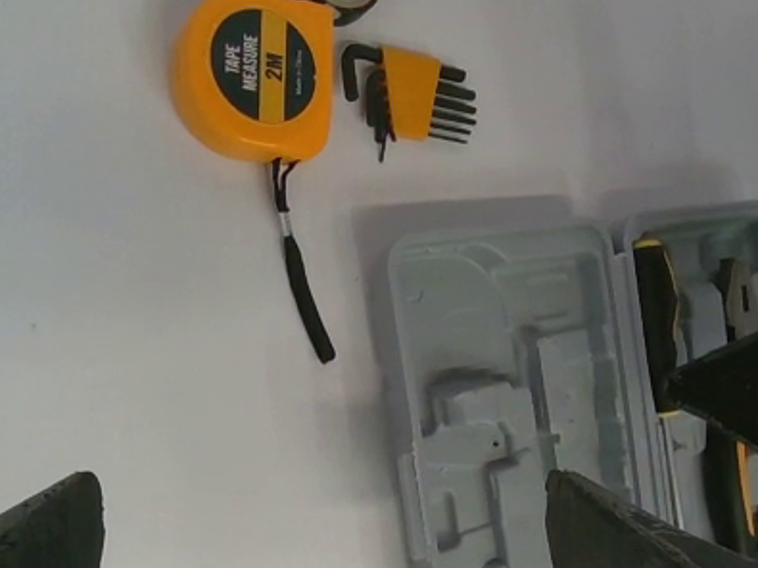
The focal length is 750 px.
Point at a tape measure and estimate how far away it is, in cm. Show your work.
Position in the image: (254, 52)
Edge pixels: (174, 70), (333, 78)
Apparent span = √((333 - 174)² + (78 - 70)²) = 159 px
True span ≈ 5.9 cm
Depth = focal length × true span / apparent span = 750 × 5.9 / 159 = 27.8 cm
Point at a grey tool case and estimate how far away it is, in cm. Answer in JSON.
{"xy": [509, 340], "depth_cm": 33.6}
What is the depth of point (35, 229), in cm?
25.3
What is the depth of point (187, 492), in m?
0.277
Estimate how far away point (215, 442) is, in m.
0.282
